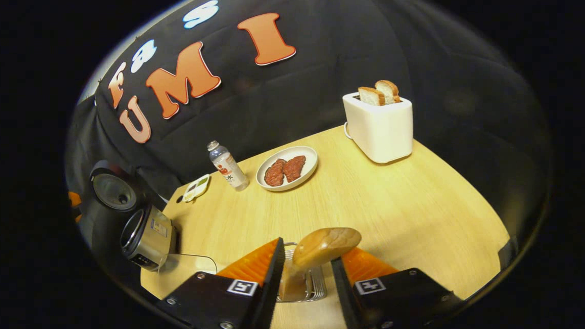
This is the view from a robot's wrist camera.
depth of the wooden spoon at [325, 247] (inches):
3.9
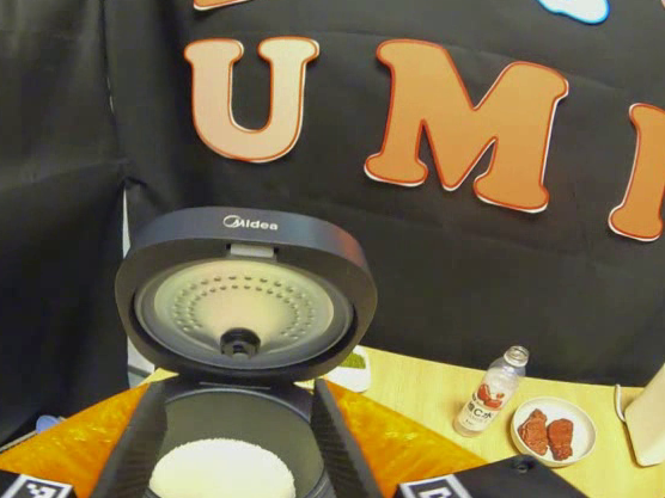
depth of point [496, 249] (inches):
27.8
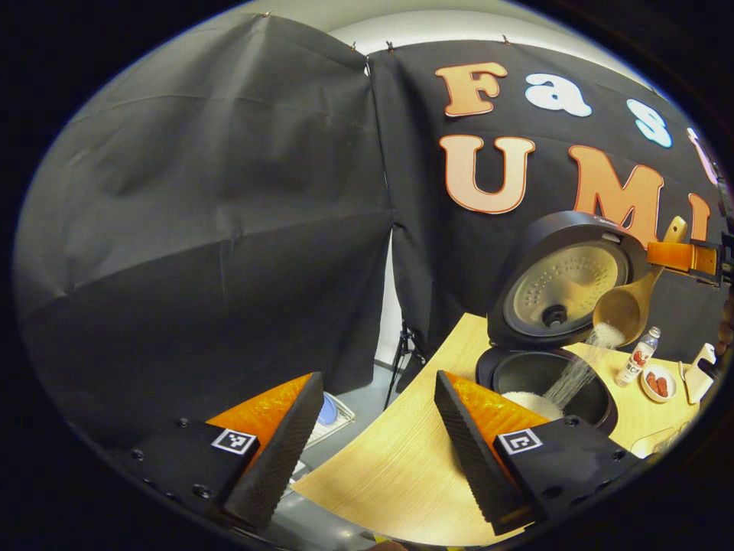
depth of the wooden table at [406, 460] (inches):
11.2
